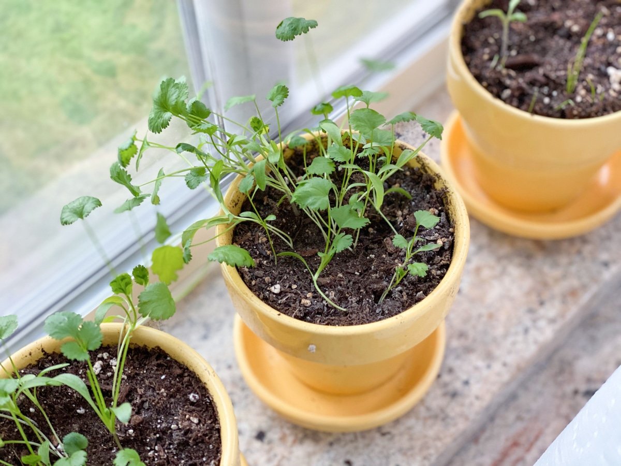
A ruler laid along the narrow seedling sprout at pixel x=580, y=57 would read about 4.3 centimetres.
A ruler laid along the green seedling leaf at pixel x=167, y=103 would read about 2.3 centimetres.
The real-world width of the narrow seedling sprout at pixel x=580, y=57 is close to 0.4 centimetres.
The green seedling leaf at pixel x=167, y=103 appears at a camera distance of 38.7 centimetres.
